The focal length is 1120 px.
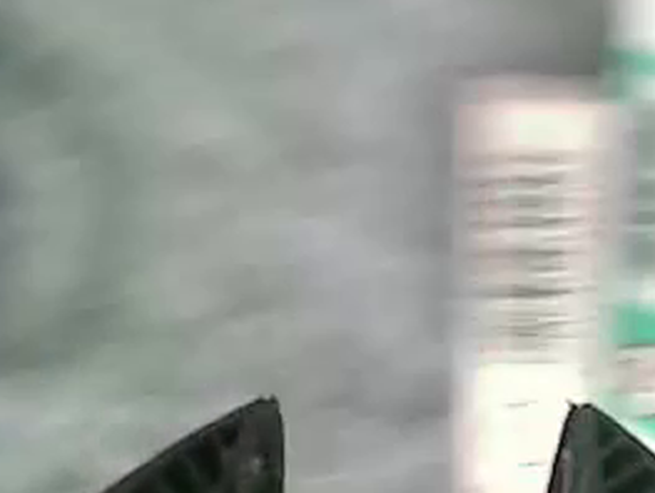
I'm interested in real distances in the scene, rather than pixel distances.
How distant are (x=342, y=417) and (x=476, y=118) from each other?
0.05 meters

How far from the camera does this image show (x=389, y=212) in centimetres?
15.0

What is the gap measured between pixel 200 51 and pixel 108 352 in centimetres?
4.5

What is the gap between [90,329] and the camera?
0.16 meters

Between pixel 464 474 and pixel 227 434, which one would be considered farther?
pixel 464 474

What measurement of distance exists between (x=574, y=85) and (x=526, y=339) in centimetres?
3.6

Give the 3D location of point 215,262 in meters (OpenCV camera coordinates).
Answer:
(-0.015, 0.002, 0.154)

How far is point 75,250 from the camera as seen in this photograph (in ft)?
0.51

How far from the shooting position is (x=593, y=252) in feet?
0.49

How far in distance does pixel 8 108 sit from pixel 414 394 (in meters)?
0.07

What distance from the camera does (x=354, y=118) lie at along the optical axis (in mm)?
145

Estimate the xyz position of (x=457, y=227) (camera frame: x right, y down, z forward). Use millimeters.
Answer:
(17, -3, 150)

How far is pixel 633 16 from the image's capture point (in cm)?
13.9

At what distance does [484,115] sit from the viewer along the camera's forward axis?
0.474 feet

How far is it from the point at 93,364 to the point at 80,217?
2.2cm

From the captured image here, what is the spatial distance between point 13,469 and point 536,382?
78 millimetres

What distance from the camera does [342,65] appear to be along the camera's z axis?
14.3cm

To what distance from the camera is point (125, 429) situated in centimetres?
16.5

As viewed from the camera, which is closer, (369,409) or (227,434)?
(227,434)

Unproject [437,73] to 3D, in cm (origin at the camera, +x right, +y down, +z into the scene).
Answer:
(1.4, -2.2, 14.3)
